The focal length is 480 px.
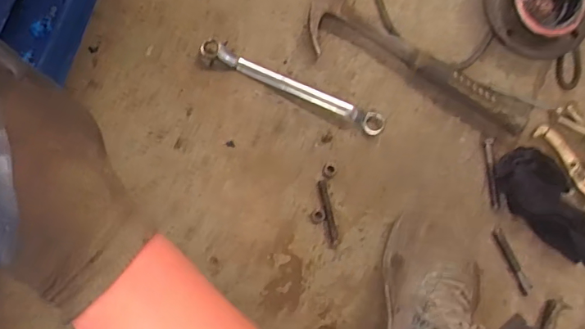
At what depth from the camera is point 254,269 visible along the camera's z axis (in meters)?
0.61

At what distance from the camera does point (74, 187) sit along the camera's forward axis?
22.7 cm

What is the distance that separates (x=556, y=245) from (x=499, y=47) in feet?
0.91

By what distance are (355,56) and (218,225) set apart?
0.934 feet

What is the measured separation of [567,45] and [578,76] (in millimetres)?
68

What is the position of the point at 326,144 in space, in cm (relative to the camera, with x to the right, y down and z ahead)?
(4.5, -2.6, 63.4)

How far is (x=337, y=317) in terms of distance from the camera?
62.9cm

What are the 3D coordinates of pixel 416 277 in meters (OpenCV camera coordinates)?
(0.147, 0.134, 0.567)

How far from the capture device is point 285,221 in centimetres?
62.2

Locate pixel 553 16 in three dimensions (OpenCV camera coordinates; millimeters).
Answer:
(350, -199, 644)

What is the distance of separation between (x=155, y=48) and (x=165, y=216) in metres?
0.21

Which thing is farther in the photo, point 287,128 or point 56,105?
point 287,128

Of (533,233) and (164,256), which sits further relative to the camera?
(533,233)

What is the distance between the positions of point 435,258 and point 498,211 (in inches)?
5.30

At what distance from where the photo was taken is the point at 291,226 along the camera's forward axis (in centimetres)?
62.3

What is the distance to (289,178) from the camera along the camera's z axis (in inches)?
24.47

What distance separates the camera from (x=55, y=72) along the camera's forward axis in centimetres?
41.1

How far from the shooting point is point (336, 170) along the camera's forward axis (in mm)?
635

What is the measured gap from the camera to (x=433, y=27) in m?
0.65

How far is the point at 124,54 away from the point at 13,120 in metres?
0.42

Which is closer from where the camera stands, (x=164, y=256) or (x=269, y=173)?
(x=164, y=256)
